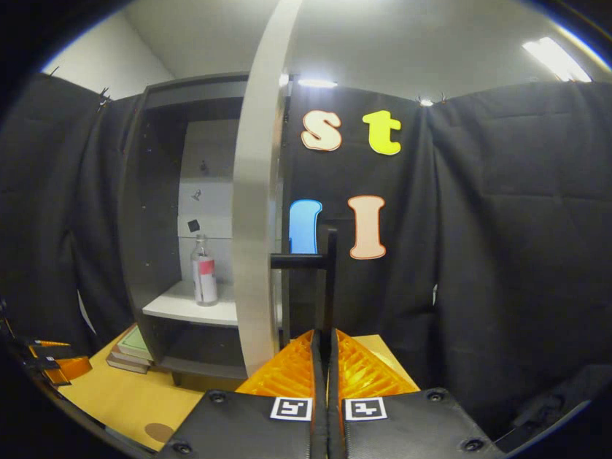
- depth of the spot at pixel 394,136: 0.994 metres
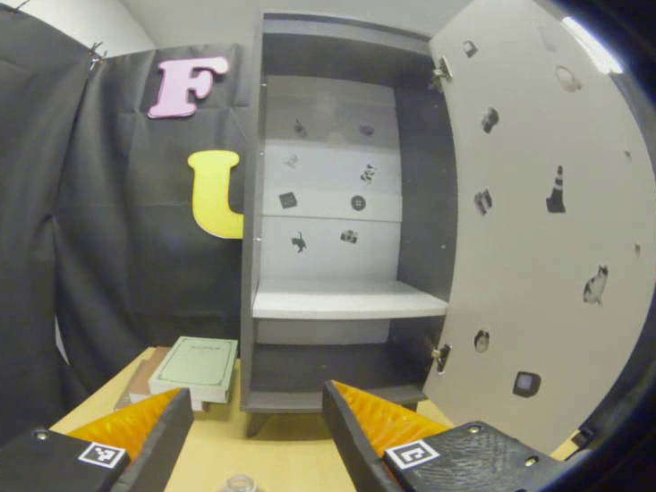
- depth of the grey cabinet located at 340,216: 0.732 metres
